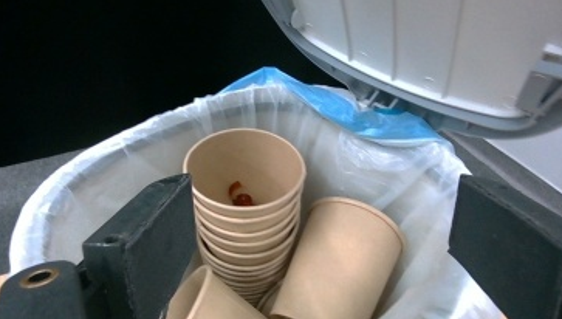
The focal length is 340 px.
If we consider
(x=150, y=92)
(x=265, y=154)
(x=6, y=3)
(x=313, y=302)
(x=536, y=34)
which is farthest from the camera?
(x=150, y=92)

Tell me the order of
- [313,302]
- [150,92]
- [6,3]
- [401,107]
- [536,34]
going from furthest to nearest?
[150,92] → [6,3] → [401,107] → [313,302] → [536,34]

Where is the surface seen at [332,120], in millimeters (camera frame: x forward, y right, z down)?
(224, 34, -26)

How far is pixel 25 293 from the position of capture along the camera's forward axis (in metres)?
0.056

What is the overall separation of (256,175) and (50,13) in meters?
0.641

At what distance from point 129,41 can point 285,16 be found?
0.609 metres

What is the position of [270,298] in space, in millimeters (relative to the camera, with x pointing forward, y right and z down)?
(239, -8, 100)

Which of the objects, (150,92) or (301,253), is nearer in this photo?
(301,253)

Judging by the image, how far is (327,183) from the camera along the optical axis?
258 millimetres

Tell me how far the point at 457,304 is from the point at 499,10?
0.373 feet

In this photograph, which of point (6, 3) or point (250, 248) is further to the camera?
point (6, 3)

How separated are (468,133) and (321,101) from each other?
0.306 feet

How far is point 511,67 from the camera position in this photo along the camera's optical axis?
14.2 centimetres

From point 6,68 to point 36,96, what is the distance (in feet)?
0.219

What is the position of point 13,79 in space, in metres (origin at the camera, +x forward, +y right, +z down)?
(0.690, -0.532, -0.158)

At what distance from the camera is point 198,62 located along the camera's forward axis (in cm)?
78.5

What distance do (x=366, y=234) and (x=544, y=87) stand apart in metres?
0.120

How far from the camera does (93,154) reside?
0.183m

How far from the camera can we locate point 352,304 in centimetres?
18.6

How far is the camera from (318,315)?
0.183 meters

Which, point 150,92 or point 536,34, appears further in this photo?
point 150,92

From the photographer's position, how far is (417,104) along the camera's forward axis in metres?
0.202

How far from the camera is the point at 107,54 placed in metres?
0.718
